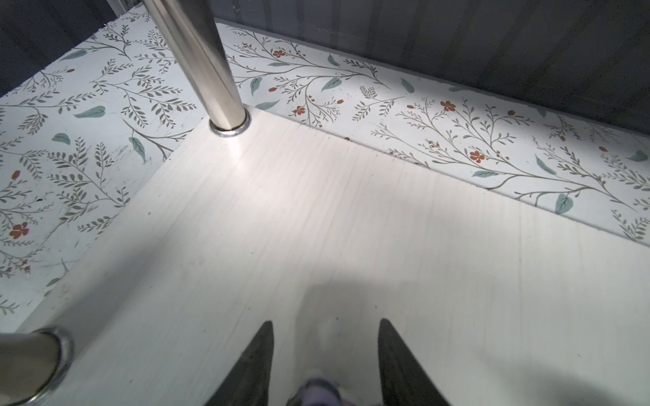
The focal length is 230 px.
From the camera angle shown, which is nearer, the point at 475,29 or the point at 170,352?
the point at 170,352

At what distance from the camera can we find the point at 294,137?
17.1 centimetres

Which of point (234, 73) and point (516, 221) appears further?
point (234, 73)

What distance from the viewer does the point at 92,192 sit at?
216mm

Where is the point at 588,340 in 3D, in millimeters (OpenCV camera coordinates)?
(136, 66, 118)

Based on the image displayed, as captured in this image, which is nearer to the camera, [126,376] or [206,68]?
[126,376]

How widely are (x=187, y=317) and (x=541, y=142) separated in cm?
37.6

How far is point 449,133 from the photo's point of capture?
267 millimetres

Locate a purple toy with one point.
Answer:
(318,391)

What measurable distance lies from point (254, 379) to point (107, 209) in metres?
0.232

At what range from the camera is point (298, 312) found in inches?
4.66

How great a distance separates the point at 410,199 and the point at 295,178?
0.078 m

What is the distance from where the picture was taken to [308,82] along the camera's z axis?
298mm

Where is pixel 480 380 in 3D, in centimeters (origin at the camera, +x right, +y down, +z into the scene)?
(7.4, 7.9, 10.8)

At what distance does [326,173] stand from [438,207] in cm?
7.7

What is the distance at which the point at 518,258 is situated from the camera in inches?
5.34

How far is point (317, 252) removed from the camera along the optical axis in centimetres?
13.3

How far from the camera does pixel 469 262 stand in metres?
0.133
